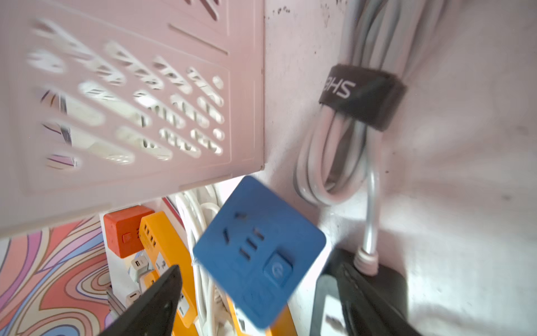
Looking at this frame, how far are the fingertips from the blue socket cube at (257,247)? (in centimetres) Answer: Distance is 3.0 centimetres.
